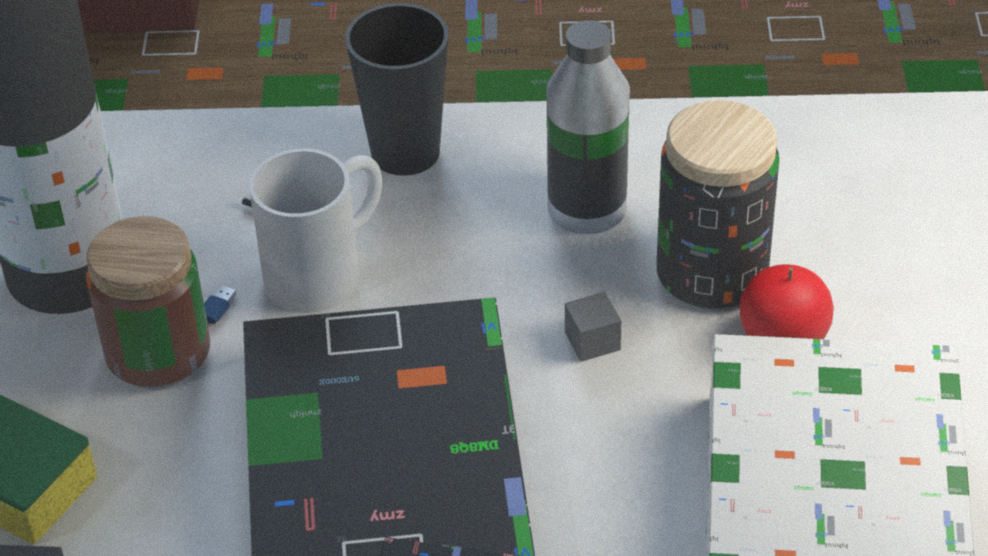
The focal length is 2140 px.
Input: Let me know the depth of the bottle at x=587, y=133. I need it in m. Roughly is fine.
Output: around 1.4 m
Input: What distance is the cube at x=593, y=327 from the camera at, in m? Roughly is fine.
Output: around 1.4 m
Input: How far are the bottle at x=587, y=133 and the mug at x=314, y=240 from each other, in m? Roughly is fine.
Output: around 0.2 m
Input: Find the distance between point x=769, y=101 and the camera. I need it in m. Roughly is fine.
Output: around 1.6 m
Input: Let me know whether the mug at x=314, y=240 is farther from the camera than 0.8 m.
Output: yes
